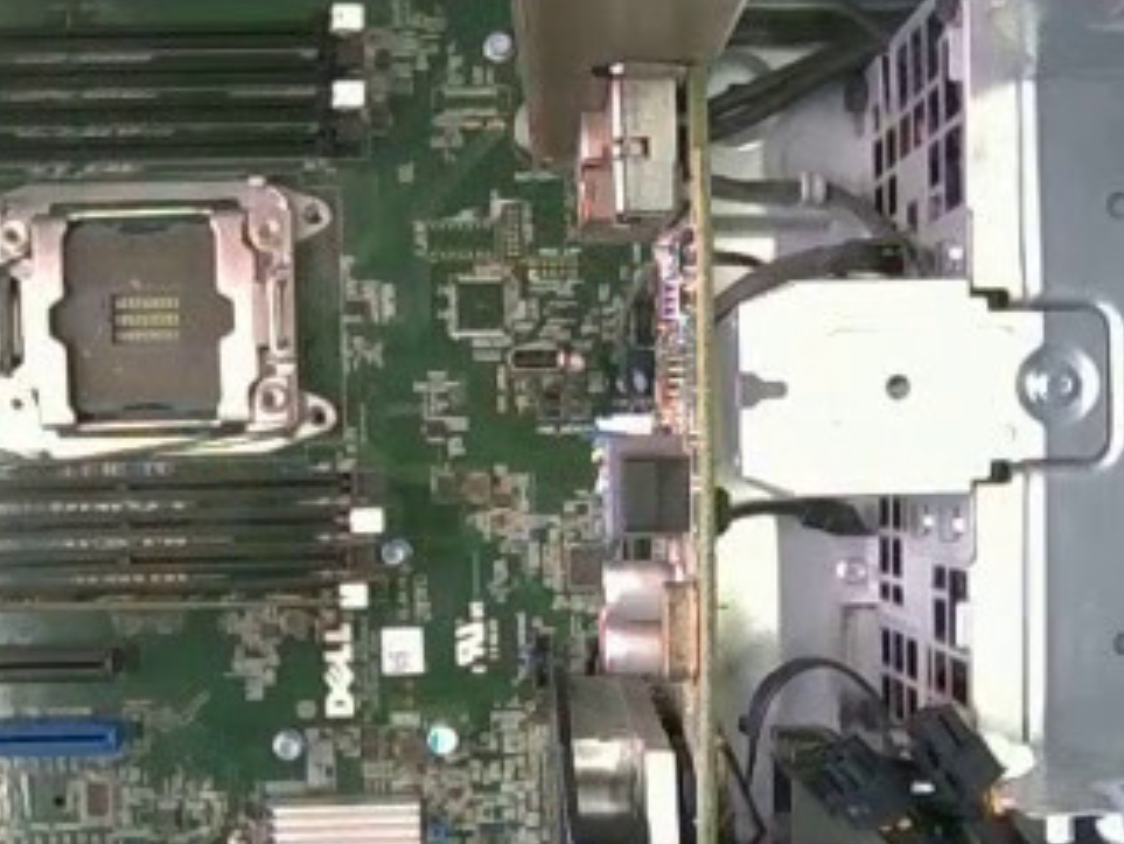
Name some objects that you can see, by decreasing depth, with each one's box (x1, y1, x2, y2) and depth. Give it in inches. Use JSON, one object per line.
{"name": "black power cable", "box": [711, 175, 903, 238], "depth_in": 15.9}
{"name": "black power cable", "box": [707, 32, 879, 144], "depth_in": 15.8}
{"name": "black power cable", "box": [714, 490, 872, 536], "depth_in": 15.8}
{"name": "black power cable", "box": [714, 238, 907, 322], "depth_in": 12.8}

